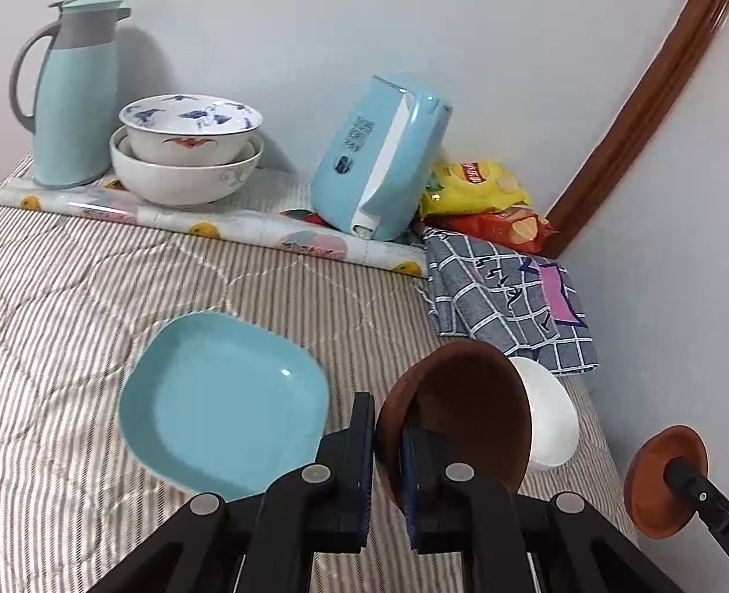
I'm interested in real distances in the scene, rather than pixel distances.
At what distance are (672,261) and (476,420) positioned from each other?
56.8 cm

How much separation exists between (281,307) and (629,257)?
596 mm

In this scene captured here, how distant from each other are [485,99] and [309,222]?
1.129ft

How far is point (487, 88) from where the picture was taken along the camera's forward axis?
0.477 metres

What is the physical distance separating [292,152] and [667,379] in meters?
0.703

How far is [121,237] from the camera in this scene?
12.88 inches

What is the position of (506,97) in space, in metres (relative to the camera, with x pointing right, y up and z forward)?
(0.226, 0.327, 0.489)

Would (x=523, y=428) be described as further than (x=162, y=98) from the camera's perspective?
No

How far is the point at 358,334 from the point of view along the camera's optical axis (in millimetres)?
367

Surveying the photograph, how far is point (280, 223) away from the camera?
395 mm

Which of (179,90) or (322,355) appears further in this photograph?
(179,90)

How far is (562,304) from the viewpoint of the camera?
0.473 meters

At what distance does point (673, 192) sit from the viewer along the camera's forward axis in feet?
1.418

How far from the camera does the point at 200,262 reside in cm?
35.2

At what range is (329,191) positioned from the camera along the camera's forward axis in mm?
436

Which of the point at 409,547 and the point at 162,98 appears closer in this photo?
the point at 409,547

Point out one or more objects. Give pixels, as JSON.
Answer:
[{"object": "bed", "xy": [40, 373]}]

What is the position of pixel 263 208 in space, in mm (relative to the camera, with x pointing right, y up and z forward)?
(-133, 115, 447)
